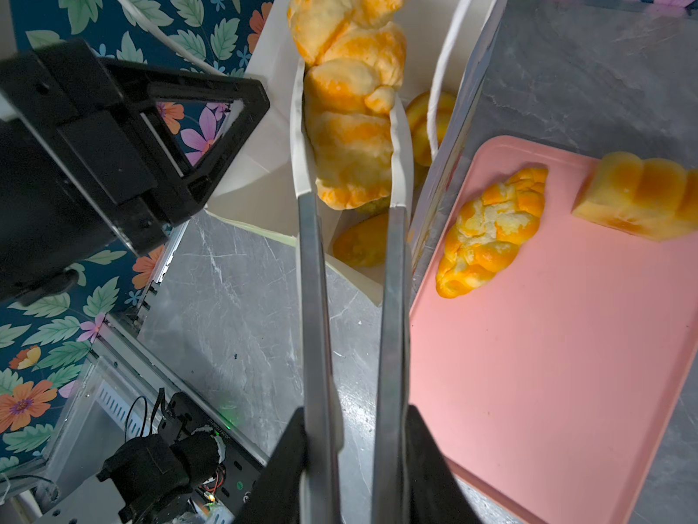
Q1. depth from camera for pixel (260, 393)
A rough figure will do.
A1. 45cm.

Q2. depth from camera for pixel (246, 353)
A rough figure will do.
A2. 47cm.

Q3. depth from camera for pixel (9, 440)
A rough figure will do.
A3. 52cm.

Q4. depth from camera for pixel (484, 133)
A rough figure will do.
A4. 39cm.

